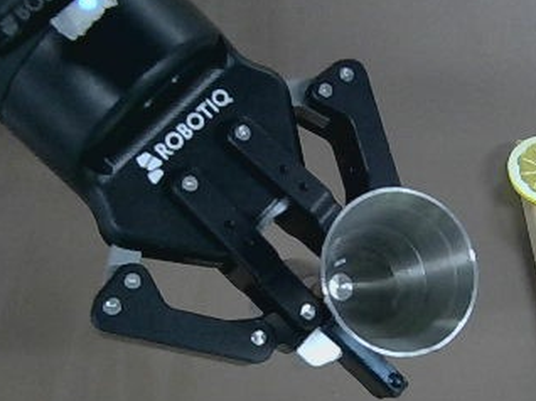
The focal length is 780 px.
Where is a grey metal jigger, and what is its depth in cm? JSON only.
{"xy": [396, 256], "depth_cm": 25.6}
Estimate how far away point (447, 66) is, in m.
0.627
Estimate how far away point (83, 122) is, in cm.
24.7
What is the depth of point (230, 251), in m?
0.261
